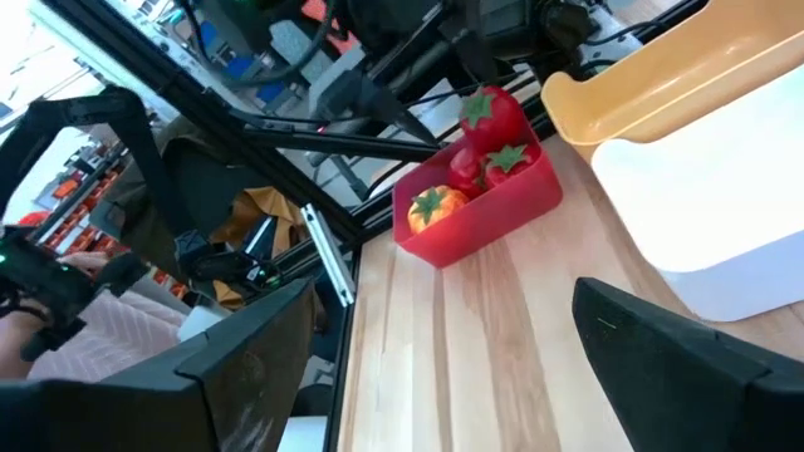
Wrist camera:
(1) Exercise: find the lateral displacement from the fingertips to the red tomato at (465, 175). (Unit: m) Round it. Positive means left.
Solution: -0.05
(2) how much further does the gripper need to advance to be level with the red basket at (525, 196)
(Unit: m) Round it.
Solution: 0.30
(3) Is the separation between the red pepper at (509, 162) and the tool tip below 0.8 m? True or false?
Solution: true
(4) Which side would I find the red basket at (525, 196) on relative to my fingers, left or right?
Solution: right
(5) how far is the red tomato at (465, 175) in front of gripper along the direction its pointing
(Unit: m) Round it.
Solution: 0.36
